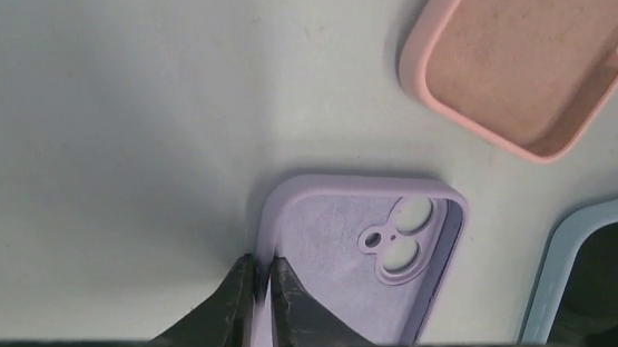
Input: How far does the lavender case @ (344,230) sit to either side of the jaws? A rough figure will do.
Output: right 1 in
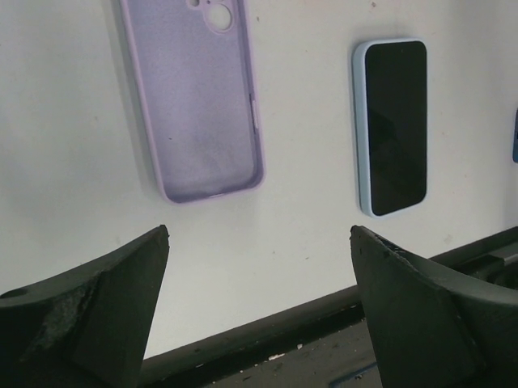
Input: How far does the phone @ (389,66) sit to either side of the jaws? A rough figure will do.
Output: right 4 in
